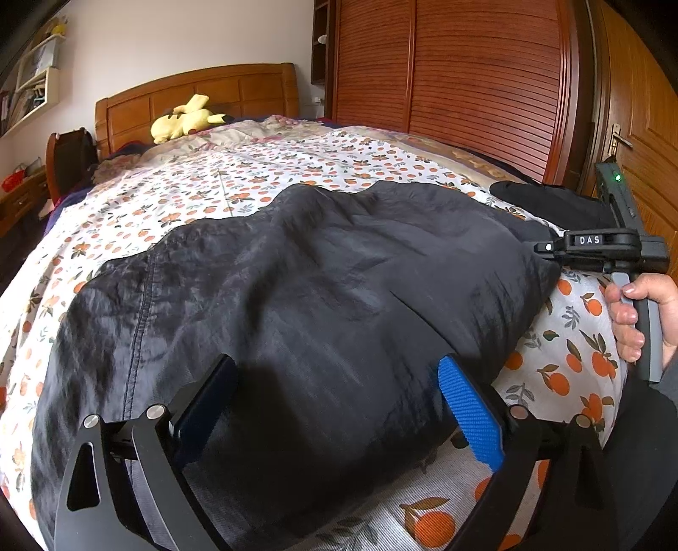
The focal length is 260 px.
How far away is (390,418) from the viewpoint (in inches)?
3.96

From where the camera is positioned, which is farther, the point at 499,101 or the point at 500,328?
the point at 499,101

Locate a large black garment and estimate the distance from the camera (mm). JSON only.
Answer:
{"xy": [297, 288], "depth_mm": 163}

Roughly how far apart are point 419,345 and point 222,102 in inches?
77.14

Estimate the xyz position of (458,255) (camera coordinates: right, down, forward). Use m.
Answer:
(0.090, -0.021, 0.181)

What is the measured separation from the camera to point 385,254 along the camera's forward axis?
7.63 inches

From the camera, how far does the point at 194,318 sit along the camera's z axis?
5.83 inches

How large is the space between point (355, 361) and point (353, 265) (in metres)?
0.084

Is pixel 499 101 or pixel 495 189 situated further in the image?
pixel 499 101

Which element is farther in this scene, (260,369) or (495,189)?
(495,189)

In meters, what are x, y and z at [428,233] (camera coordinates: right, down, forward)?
(0.081, -0.045, 0.222)

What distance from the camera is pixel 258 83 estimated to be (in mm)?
1410

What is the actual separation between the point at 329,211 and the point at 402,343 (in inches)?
6.91

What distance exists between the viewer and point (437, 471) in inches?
4.11

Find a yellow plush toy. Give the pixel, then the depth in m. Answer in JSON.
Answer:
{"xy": [187, 121], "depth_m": 1.165}

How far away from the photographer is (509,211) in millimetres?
403

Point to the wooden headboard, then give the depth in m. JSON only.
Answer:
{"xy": [201, 88], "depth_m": 1.216}

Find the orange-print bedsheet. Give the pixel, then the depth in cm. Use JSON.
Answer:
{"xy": [254, 178], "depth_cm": 56.0}

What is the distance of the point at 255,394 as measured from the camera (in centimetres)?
10.8

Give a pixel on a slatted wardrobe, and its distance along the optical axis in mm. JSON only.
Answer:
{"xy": [466, 85], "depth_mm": 698}

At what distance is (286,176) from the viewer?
560 mm

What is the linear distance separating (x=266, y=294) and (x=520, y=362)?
192mm

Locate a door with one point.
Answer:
(636, 127)
